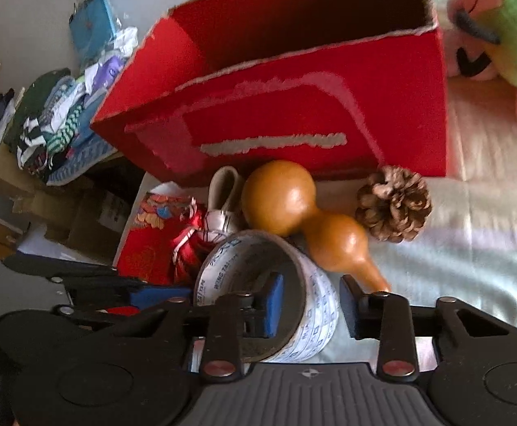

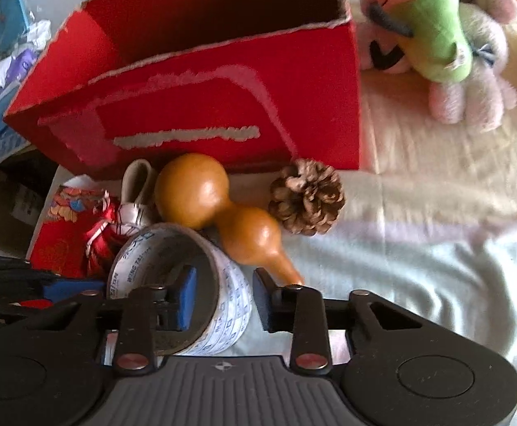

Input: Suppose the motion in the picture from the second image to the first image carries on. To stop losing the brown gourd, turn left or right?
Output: Right
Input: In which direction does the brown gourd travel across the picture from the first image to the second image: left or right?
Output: Left
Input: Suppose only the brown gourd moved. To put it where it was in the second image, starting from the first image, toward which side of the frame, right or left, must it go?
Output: Left
